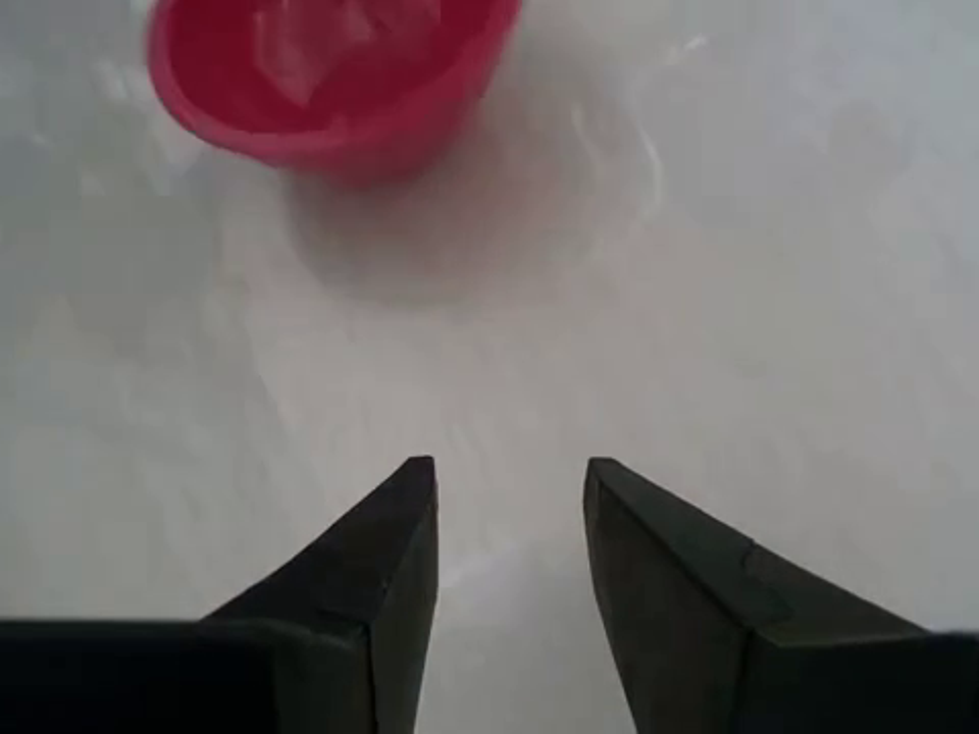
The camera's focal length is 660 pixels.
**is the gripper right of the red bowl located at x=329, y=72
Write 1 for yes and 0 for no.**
1

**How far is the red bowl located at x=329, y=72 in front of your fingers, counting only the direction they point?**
Roughly 0.168 meters

